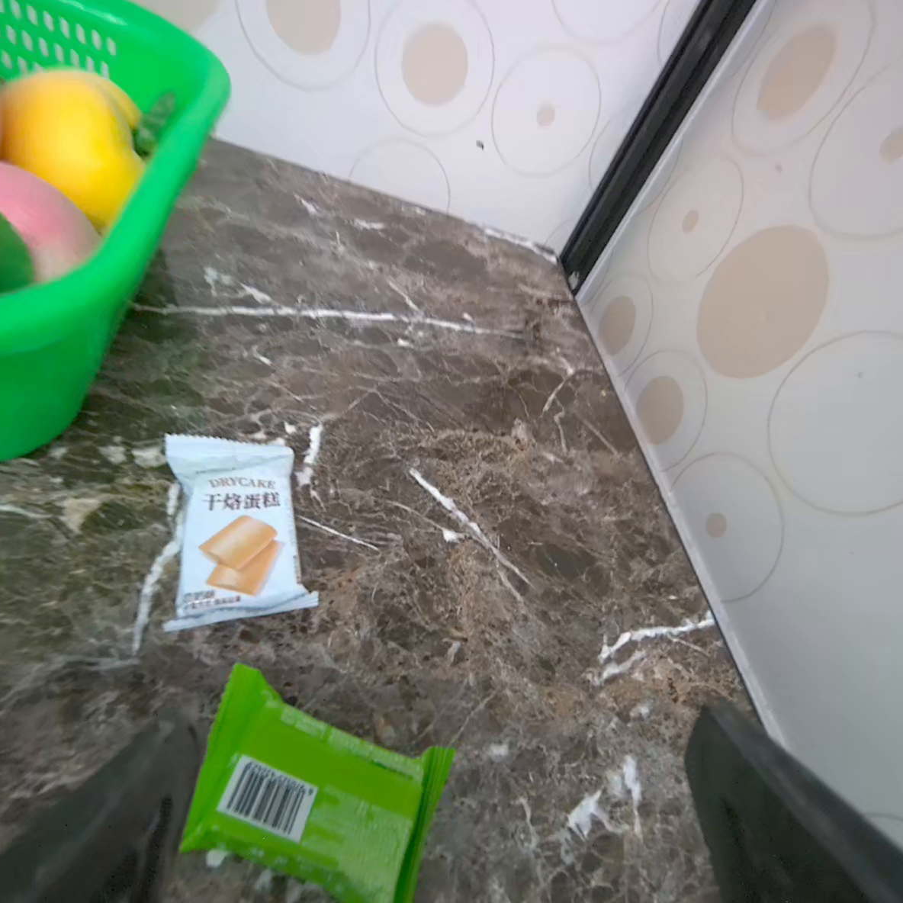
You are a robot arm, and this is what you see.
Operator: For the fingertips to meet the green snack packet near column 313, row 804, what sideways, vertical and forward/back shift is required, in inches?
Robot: 1.7 inches left, 3.2 inches down and 1.3 inches forward
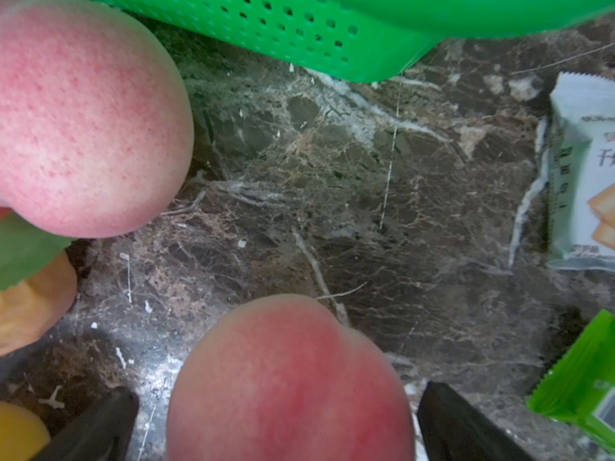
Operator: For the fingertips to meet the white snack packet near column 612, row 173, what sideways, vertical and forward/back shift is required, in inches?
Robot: 5.7 inches right, 1.9 inches up and 2.6 inches forward
